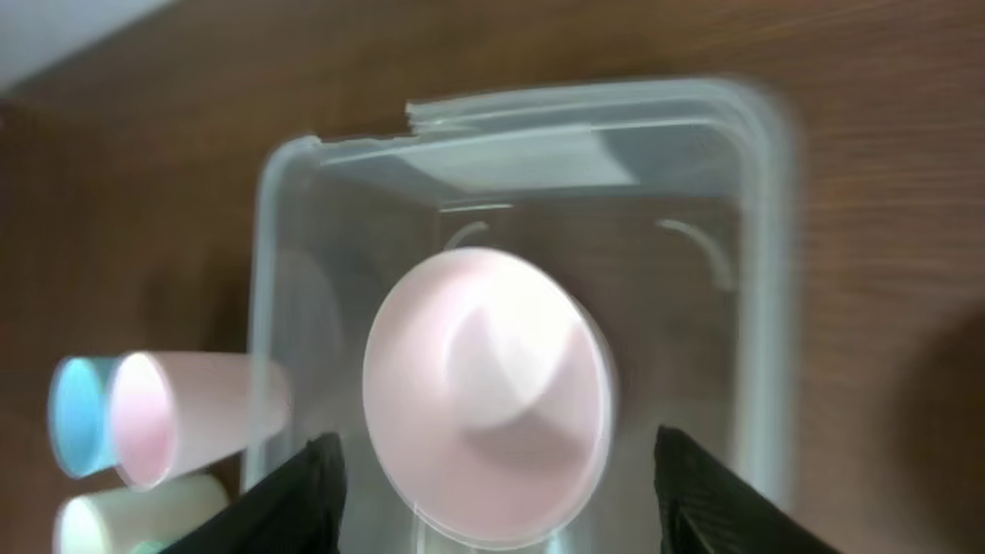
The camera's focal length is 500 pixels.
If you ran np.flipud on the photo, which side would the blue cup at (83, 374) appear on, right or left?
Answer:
Left.
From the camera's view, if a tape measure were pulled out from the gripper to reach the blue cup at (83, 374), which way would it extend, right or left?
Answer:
Left.
